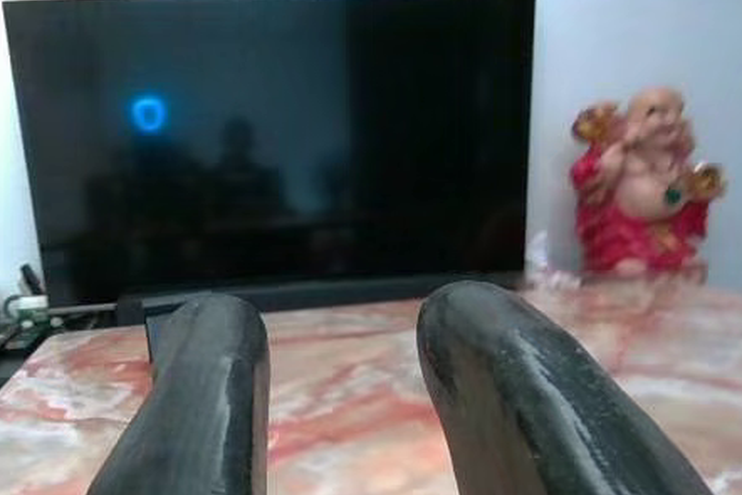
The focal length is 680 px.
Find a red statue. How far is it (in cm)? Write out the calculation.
Location: (648, 183)
Edges: (571, 179), (722, 186)
Size in the image = sqrt((722 - 571)**2 + (186 - 179)**2) = 151 px
Actual size ~ 31.2 cm
Depth = focal length * actual size / size in the image = 680 * 31.2 / 151 = 140.5 cm
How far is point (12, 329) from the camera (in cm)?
147.9
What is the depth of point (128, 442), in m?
0.068
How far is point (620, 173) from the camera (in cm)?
142.9
